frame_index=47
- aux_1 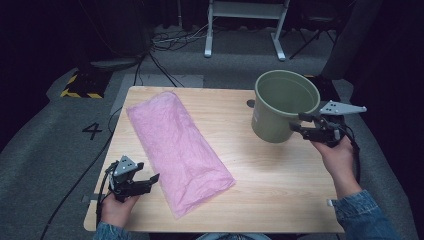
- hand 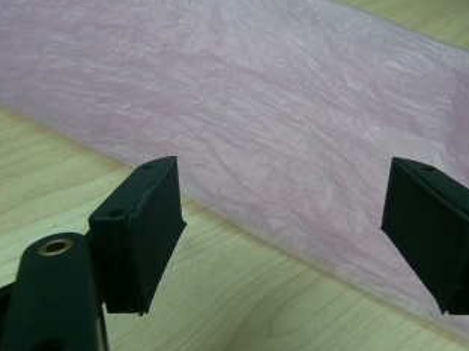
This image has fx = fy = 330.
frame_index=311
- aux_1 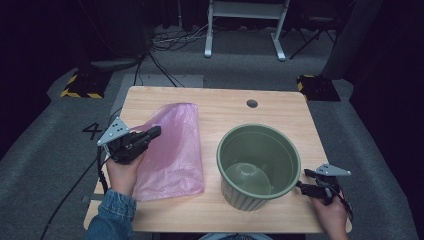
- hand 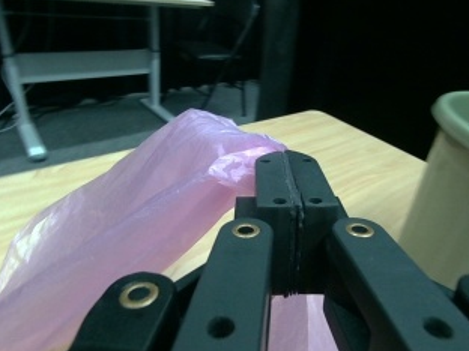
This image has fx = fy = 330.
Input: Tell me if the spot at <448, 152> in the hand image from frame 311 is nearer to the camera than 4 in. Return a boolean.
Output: false
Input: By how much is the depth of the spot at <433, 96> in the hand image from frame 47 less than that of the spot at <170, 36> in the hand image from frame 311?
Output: 84.4 in
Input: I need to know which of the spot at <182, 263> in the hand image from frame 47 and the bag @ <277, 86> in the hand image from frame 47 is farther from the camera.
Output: the bag @ <277, 86> in the hand image from frame 47
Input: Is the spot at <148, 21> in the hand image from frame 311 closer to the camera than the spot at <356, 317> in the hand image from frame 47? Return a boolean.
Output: false
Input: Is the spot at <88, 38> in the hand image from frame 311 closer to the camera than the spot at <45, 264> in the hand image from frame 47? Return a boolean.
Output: false
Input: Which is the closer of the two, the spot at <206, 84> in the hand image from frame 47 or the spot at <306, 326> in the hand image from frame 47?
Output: the spot at <306, 326> in the hand image from frame 47
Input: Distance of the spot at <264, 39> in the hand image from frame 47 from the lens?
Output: 10.1 in
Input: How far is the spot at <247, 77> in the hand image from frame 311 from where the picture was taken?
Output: 110.7 in
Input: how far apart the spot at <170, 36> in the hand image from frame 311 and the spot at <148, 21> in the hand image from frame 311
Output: 9.0 in
